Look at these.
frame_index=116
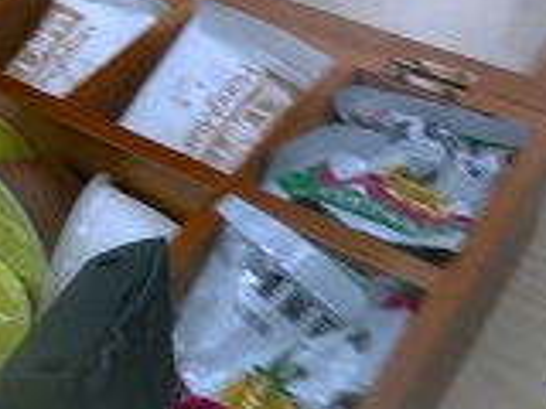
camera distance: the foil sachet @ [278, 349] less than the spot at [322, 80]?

Yes

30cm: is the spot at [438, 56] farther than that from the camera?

No

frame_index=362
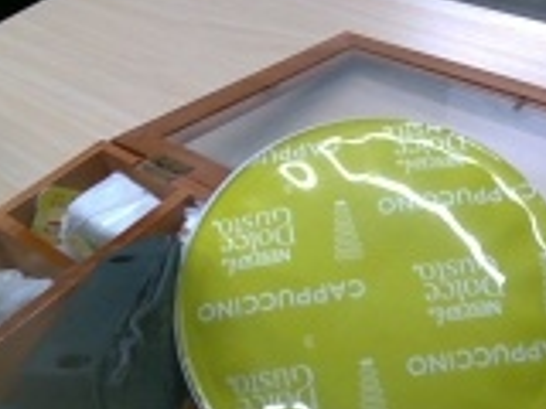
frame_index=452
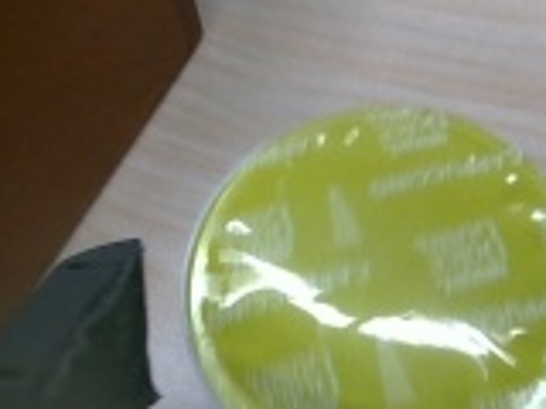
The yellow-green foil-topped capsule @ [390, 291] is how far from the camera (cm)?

8.5cm

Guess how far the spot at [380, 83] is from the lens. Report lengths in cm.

15.7cm

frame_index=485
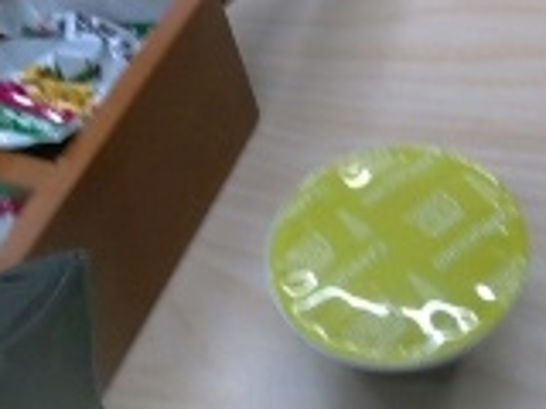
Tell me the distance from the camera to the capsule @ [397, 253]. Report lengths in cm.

14.7cm

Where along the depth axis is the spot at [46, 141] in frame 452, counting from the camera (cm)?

13.2cm

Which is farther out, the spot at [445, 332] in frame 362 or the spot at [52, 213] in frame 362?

The spot at [52, 213] in frame 362

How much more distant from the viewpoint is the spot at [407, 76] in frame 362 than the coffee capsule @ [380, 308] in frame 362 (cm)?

35.8cm

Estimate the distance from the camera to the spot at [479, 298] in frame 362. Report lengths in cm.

8.8cm

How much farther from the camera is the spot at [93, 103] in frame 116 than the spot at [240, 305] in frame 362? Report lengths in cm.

13.9cm

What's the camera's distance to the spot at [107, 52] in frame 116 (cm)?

26.3cm

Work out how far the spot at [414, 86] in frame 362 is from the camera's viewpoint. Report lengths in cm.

43.7cm

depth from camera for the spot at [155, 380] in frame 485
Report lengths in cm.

18.5cm

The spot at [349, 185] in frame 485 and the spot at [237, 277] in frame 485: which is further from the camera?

The spot at [237, 277] in frame 485

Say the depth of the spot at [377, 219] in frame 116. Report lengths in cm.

19.1cm

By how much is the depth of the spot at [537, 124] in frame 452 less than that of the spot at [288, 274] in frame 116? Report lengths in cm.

3.5cm

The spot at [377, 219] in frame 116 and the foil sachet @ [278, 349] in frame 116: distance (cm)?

4.3cm

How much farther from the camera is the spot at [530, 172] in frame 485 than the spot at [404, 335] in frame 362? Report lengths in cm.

10.8cm

